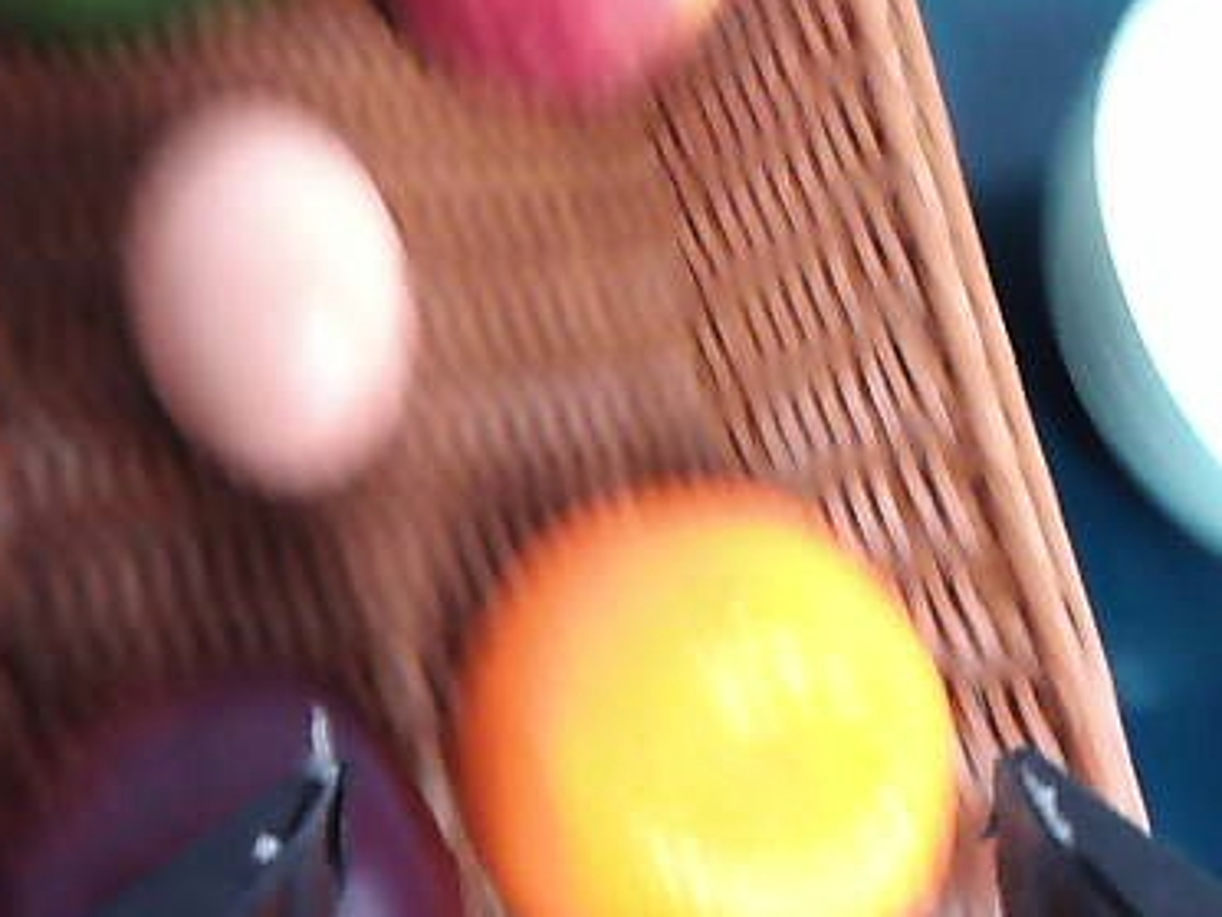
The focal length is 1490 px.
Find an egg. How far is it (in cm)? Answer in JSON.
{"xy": [274, 297], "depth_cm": 23.4}
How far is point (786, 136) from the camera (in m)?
0.290
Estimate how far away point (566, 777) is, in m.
0.214
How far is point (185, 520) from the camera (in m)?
0.257
